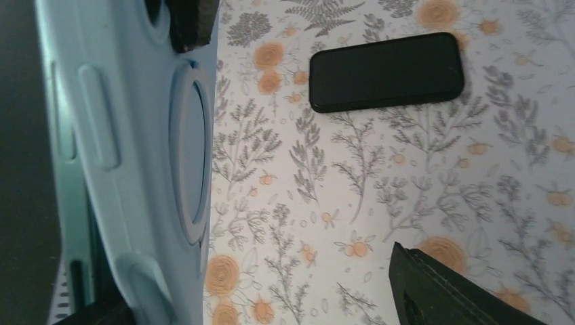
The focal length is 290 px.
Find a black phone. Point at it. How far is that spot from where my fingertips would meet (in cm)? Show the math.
Where the fingertips would meet: pixel (294, 268), depth: about 9.5 cm
Black phone: pixel (402, 71), depth: about 29.4 cm
Ahead = object depth - fingertip depth = 29.4 - 9.5 = 19.9 cm
Right of the fingertips: about 11.3 cm
Down from the fingertips: about -12.9 cm
Total distance = sqrt(ahead^2 + right^2 + down^2) = sqrt(19.9^2 + 11.3^2 + (-12.9)^2) = 26.3 cm
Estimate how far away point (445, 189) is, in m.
0.259
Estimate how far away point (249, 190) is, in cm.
31.3
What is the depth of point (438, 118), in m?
0.280
